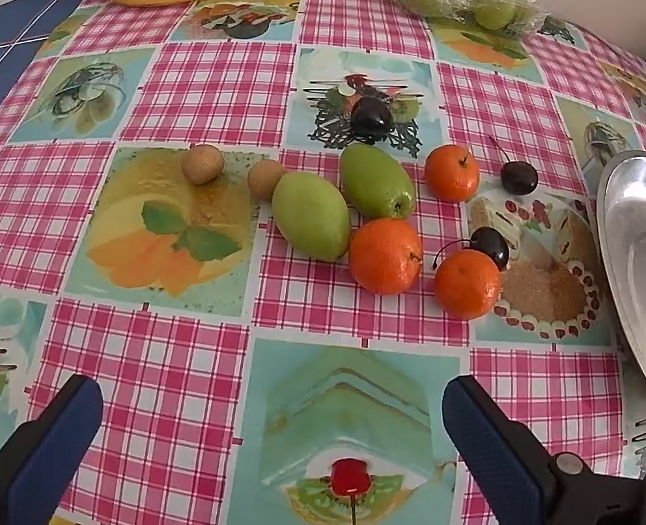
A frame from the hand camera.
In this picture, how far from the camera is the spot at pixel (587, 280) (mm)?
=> 239 millimetres
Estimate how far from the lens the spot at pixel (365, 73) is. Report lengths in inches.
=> 12.0 inches
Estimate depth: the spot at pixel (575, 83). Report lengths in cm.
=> 33.4 centimetres
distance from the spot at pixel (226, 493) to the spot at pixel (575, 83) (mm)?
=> 471 millimetres
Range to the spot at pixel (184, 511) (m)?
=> 0.163 metres
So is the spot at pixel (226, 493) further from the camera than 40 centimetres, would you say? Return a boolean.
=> False
